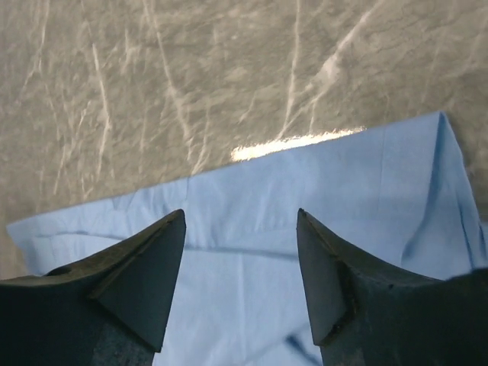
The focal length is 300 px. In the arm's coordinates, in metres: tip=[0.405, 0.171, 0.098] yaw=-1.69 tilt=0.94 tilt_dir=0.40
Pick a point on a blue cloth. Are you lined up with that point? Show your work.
Blue cloth: at (389, 187)
Going straight down, the gripper lands at: (302, 199)
Error right in the picture ≈ 0.055 m
Error up in the picture ≈ 0.013 m
Picture right, in the arm's axes = (cos(yaw), sin(yaw)) = (cos(-1.69), sin(-1.69)) = (-0.119, -0.993)
Picture up, in the arm's axes = (-sin(yaw), cos(yaw)) = (0.993, -0.119)
Move = error right × picture right + error up × picture up = 0.055 × (-0.119, -0.993) + 0.013 × (0.993, -0.119) = (0.006, -0.056) m
Goal = tip + move = (0.405, 0.171) + (0.006, -0.056) = (0.411, 0.115) m
Distance to move = √(0.006² + (-0.056)²) = 0.056 m
Lined up (within 0.02 m)? 0.056 ≥ 0.02, so no
